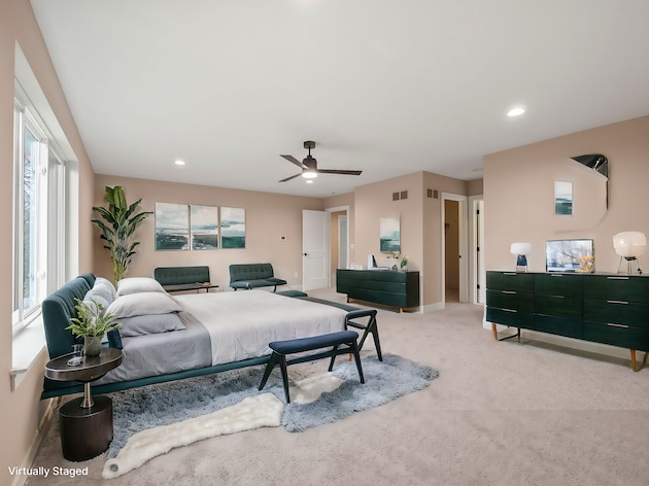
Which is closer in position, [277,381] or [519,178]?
[277,381]

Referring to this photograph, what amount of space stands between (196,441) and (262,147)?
12.2 feet

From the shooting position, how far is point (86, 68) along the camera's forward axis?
2.70 m

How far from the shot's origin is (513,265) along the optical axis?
4745 mm

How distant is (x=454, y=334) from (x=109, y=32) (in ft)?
15.8

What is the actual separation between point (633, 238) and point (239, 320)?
3922 millimetres

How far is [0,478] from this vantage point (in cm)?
145

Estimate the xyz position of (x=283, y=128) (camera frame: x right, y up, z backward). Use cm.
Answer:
(-48, 135, -401)

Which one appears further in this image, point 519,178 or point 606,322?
point 519,178

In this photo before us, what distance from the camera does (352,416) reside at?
2434 mm

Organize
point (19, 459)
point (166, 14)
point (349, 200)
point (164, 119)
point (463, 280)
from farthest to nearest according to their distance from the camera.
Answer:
point (349, 200) → point (463, 280) → point (164, 119) → point (166, 14) → point (19, 459)

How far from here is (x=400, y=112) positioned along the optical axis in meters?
3.56

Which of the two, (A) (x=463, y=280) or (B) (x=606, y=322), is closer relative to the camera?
(B) (x=606, y=322)

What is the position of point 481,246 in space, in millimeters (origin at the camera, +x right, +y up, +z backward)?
(3212, -75, -6983)

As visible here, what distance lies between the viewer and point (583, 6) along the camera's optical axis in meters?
2.02

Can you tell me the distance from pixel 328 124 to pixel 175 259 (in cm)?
499

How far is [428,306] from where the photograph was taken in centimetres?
631

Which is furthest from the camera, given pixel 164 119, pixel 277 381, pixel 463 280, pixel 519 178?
pixel 463 280

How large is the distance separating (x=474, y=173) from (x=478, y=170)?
0.27 metres

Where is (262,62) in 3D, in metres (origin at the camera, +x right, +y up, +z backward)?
(-0.48, 1.38, -2.62)

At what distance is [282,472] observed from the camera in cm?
184

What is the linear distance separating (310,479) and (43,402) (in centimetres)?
193

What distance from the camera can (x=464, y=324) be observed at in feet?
17.1
